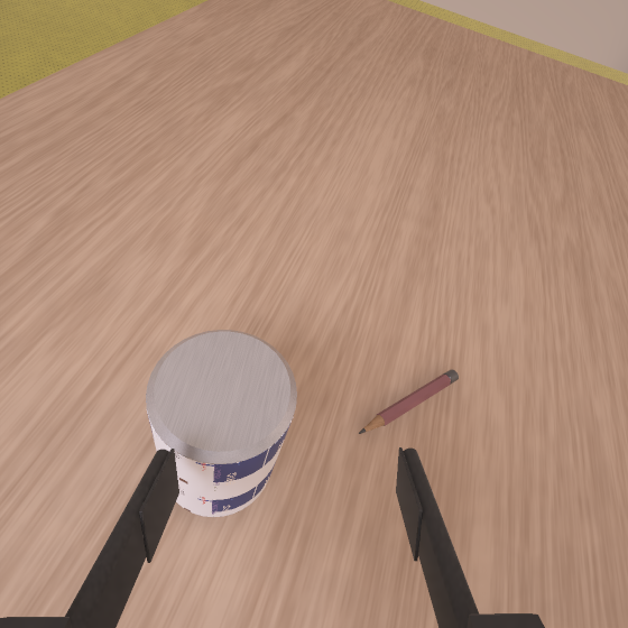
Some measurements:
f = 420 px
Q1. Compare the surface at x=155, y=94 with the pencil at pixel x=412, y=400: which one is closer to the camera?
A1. The closer one is the pencil at pixel x=412, y=400.

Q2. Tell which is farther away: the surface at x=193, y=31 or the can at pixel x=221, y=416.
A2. The farther one is the surface at x=193, y=31.

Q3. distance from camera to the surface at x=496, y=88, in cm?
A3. Somewhere near 85.1 centimeters.

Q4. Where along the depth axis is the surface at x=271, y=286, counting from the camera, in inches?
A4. The camera is 15.8 inches from the surface at x=271, y=286.

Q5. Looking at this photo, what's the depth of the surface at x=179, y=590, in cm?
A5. 24.3 centimeters.

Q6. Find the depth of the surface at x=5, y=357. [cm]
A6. I'd estimate 30.7 centimeters.

